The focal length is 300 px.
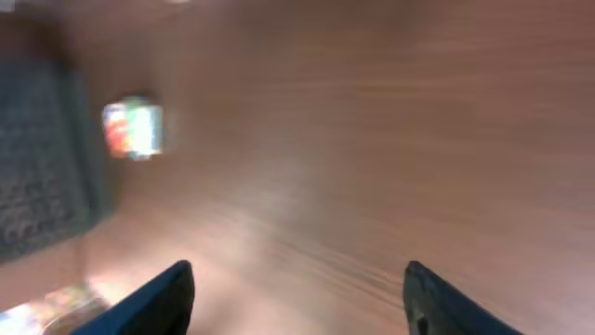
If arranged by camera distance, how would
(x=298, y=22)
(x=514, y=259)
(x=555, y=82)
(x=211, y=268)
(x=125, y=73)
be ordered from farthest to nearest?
(x=125, y=73)
(x=211, y=268)
(x=298, y=22)
(x=514, y=259)
(x=555, y=82)

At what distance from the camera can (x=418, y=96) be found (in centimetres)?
20.1

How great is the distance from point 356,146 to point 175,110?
26.3 cm

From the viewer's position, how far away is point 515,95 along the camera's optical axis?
16.8 centimetres

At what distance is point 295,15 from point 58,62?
0.61m

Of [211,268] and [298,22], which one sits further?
[211,268]

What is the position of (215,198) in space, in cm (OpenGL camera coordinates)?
(-9.9, -4.0, -37.7)

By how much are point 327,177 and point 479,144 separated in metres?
0.12

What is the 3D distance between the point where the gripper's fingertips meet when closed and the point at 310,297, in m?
0.23

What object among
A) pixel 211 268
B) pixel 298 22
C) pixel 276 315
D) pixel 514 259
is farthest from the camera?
pixel 211 268

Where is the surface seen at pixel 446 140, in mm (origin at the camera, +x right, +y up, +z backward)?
(99, 16, -196)

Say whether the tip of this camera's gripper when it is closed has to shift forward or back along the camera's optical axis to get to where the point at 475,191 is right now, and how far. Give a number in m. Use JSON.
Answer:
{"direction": "forward", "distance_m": 0.096}

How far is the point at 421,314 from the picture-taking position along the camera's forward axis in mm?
80

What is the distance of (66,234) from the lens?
0.58m

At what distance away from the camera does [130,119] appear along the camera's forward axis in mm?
439

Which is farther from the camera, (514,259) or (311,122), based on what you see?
(311,122)

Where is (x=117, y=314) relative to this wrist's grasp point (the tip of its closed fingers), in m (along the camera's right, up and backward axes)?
(-0.037, 0.004, 0.033)

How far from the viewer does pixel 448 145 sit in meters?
0.20

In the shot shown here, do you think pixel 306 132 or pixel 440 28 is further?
pixel 306 132

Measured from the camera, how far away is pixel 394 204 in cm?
22.8

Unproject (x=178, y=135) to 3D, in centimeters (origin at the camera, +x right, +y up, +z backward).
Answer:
(-15.4, 4.1, -40.0)

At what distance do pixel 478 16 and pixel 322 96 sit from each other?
0.383 feet

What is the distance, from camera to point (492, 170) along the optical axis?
7.19 inches

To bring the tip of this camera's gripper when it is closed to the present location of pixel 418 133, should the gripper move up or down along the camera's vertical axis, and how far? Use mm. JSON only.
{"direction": "up", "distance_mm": 57}

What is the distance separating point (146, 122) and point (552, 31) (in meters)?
0.44

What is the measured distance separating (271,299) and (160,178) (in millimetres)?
250

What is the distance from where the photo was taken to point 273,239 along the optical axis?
12.73 inches
